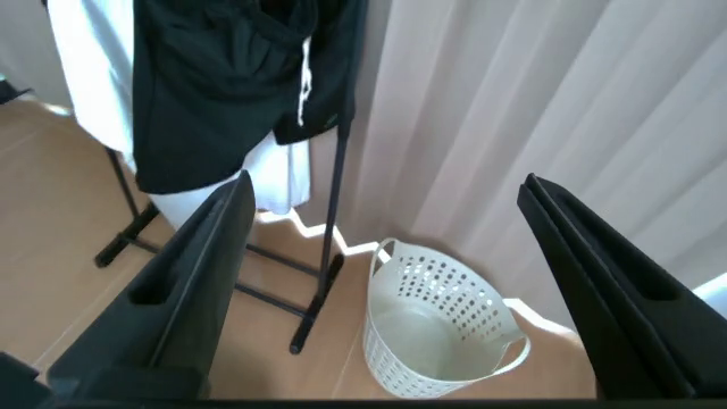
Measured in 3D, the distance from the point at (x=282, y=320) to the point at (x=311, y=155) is 54.2 cm.
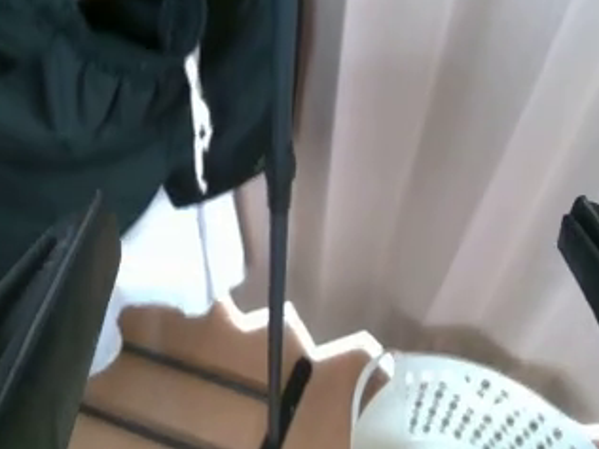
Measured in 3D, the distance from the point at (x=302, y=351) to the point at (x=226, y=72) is 78.3 cm.
